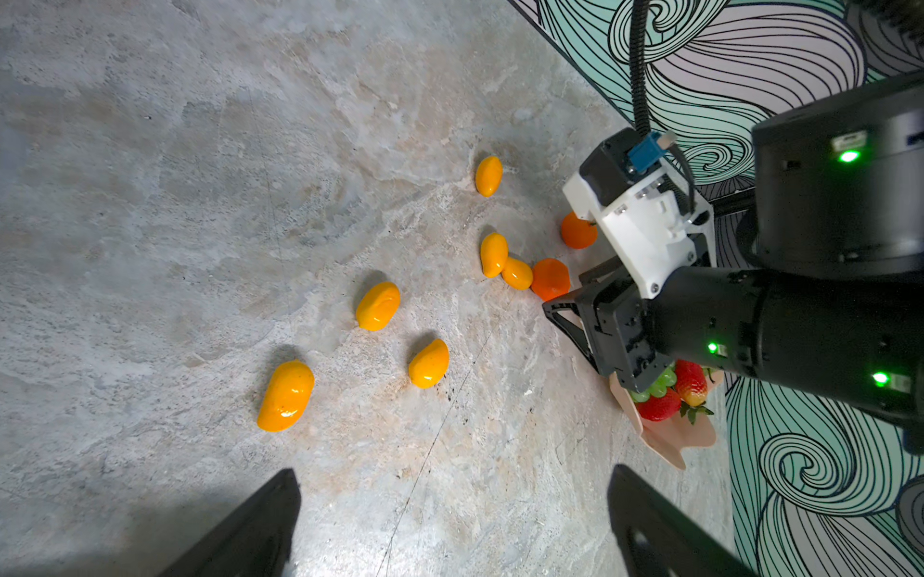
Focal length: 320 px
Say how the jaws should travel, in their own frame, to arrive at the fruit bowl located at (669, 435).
10.1 inches to the right, 9.0 inches down, 8.3 inches forward.
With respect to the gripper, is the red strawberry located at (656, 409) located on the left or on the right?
Right.
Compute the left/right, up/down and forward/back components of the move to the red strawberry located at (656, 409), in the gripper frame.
9.2 inches to the right, 7.5 inches down, 8.5 inches forward.
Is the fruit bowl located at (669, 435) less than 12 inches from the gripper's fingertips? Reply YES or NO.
NO
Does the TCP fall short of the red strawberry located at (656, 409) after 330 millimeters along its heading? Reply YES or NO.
NO
